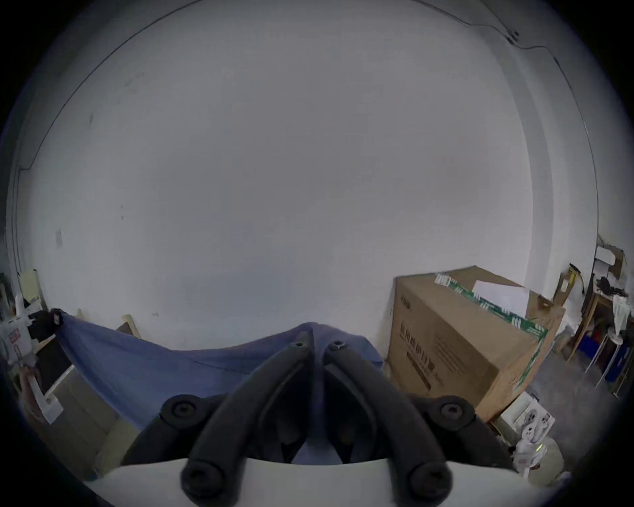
* **point column 435, row 336 compared to point column 206, row 139, nearer:** point column 435, row 336
* **measured depth of point column 392, row 341:** 33.7 inches
* **depth reading for point column 235, row 129:** 23.9 inches
* **straight-line distance point column 235, row 129 to point column 196, row 336:** 39.0 inches
* **point column 239, row 335 camera range:** 32.1 inches
* **point column 361, row 250 camera depth:** 29.8 inches
* **distance camera to point column 196, row 336:** 31.7 inches
* **point column 361, row 250 to point column 435, row 336 straight line:** 17.0 inches
